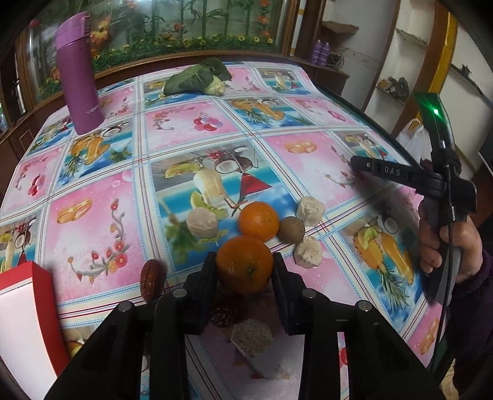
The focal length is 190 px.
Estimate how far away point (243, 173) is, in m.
0.20
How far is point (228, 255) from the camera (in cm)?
10.1
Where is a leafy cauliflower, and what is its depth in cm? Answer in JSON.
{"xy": [197, 78], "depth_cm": 29.4}
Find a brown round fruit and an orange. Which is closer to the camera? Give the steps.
Brown round fruit: pixel (291, 229), depth ~ 14.0 cm
Orange: pixel (243, 272), depth ~ 9.4 cm
Depths: 9.4 < 14.0
Closer to the camera: orange
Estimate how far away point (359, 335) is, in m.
0.05
